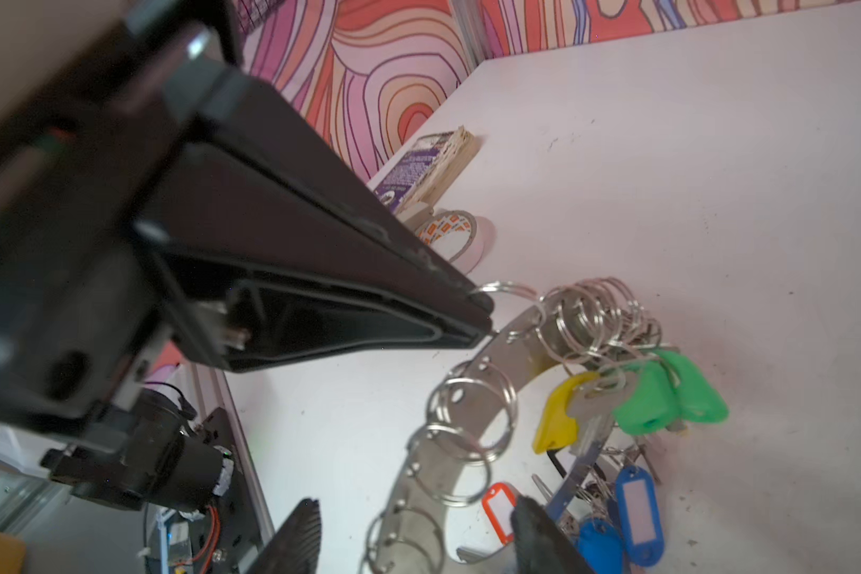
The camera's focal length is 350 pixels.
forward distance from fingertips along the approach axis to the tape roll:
35.5 centimetres
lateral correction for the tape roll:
Right
